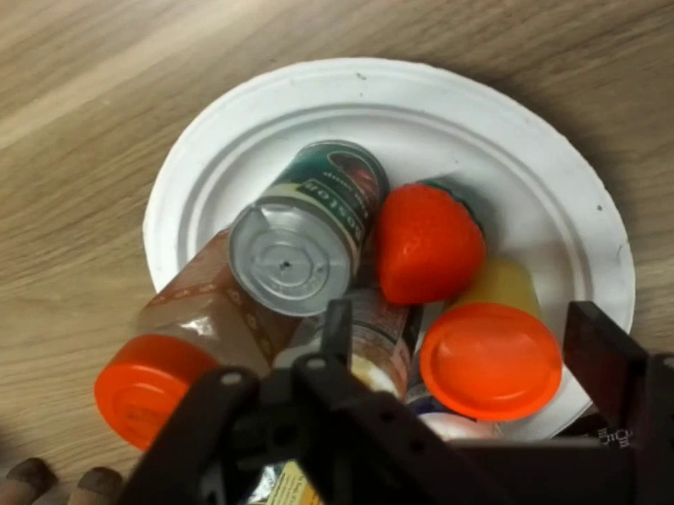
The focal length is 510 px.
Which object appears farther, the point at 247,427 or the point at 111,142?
the point at 111,142

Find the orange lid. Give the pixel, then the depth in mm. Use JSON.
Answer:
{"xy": [494, 361], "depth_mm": 181}

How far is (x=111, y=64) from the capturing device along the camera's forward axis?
23.1cm

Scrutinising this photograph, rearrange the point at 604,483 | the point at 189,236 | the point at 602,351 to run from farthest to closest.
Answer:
the point at 189,236 > the point at 602,351 > the point at 604,483

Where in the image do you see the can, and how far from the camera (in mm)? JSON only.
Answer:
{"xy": [291, 260], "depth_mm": 169}

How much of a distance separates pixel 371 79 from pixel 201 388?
119 millimetres

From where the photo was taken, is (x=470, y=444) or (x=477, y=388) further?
(x=477, y=388)

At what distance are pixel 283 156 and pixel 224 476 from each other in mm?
153

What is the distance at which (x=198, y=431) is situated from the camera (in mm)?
97

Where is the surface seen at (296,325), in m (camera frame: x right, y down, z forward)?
(-0.016, 0.030, 0.212)

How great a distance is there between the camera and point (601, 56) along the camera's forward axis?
175mm

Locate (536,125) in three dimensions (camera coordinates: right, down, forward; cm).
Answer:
(6.8, -4.3, 17.2)

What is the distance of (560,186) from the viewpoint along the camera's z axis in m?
0.181

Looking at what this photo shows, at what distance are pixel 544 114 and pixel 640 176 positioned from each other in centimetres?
4.4

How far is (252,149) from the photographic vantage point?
0.718 feet

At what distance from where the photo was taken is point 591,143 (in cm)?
19.0

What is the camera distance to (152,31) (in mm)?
218

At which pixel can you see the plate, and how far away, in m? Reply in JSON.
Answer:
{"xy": [364, 82], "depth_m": 0.180}

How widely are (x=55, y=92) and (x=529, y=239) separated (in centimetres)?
22.5

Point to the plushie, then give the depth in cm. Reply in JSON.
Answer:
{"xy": [430, 245], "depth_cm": 17.8}

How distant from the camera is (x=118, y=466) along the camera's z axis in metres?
0.396

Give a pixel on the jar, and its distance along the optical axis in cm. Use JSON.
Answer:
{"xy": [213, 336], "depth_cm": 16.6}
